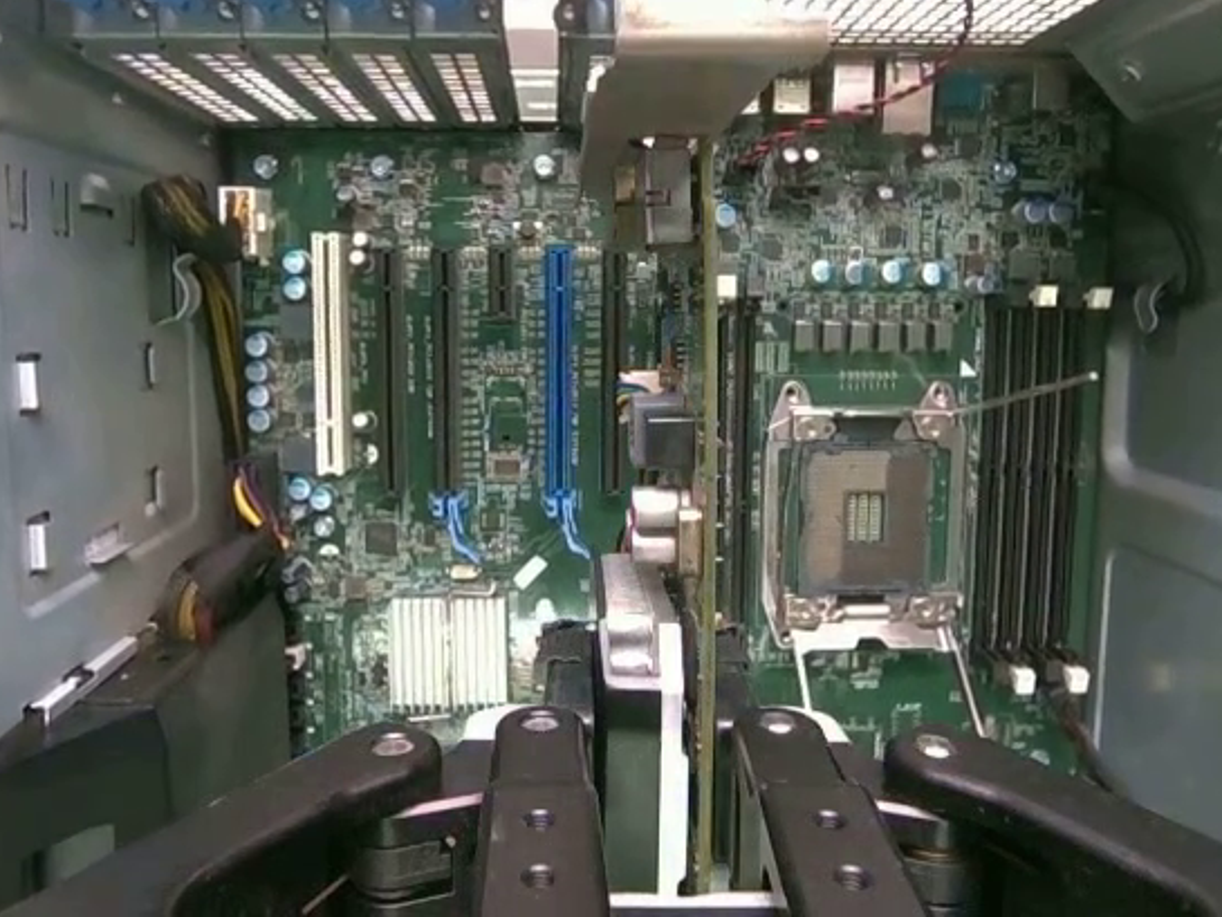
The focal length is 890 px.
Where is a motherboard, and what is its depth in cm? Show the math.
Pixel: (467, 346)
Edge pixels: (246, 402), (1091, 420)
Size in the image = √((1091 - 246)² + (420 - 402)²) = 845 px
True size ≈ 31.6 cm
Depth = focal length × true size / size in the image = 890 × 31.6 / 845 = 33.3 cm
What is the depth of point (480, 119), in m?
0.303
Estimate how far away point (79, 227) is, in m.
0.227
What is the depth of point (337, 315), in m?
0.311
